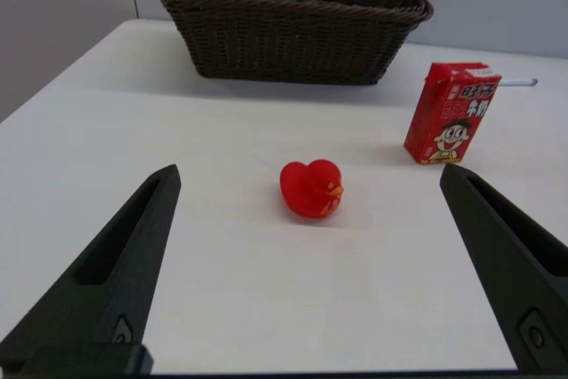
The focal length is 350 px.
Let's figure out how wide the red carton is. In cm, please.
5.6 centimeters.
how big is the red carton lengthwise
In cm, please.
9.0 centimeters.
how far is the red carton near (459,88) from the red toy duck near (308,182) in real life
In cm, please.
14.7 centimeters.
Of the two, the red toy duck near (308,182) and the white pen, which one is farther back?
The white pen.
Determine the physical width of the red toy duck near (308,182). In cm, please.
4.4 centimeters.
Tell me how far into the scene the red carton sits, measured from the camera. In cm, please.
27.6 centimeters.
